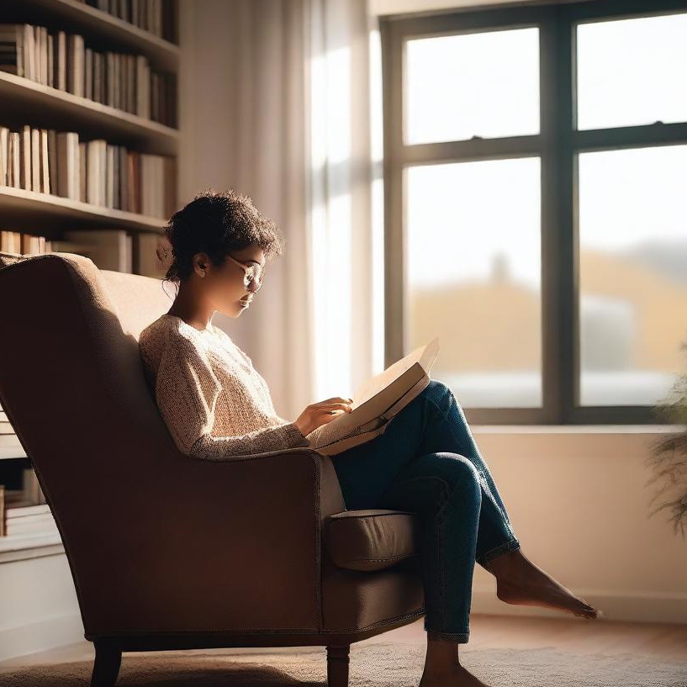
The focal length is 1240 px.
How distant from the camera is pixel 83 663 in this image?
323cm

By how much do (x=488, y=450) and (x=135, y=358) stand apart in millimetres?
1805

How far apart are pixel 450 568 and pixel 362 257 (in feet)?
6.02

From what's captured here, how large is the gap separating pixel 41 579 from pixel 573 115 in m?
2.43

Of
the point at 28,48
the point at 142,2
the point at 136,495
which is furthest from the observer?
the point at 142,2

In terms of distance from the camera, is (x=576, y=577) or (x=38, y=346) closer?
(x=38, y=346)

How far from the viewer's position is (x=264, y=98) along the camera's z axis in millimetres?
4343

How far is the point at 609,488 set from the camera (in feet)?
13.3

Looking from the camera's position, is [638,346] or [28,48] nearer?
[28,48]

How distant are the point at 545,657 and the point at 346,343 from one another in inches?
54.8

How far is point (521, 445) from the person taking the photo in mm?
4157

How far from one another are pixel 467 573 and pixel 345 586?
0.86 ft

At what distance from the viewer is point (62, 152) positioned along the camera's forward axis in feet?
12.4

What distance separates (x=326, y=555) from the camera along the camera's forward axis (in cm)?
250

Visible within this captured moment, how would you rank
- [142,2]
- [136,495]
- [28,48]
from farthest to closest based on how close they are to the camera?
[142,2]
[28,48]
[136,495]

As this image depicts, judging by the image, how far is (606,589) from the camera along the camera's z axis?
4062mm

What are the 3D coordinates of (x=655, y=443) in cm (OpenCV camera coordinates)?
(100, 32, 395)

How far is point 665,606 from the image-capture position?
156 inches

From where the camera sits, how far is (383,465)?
8.88 ft

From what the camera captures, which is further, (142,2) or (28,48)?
(142,2)

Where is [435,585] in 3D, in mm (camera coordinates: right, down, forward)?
(190, 502, 2557)

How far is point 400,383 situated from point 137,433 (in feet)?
1.86

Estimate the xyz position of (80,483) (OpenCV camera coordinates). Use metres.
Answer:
(-0.56, 0.30, 2.66)
